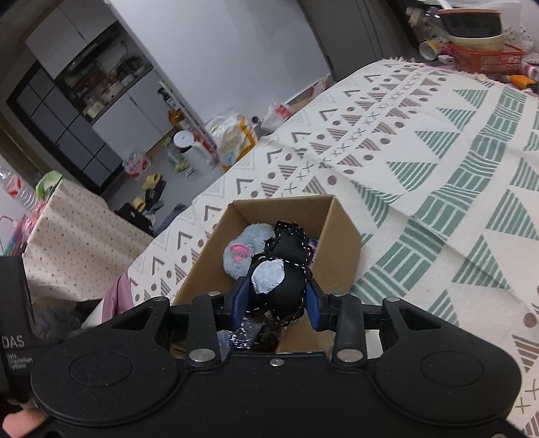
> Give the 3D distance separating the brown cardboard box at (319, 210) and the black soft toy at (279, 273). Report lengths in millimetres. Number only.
138
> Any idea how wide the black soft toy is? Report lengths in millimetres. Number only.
34
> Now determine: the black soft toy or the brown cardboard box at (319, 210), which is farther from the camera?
brown cardboard box
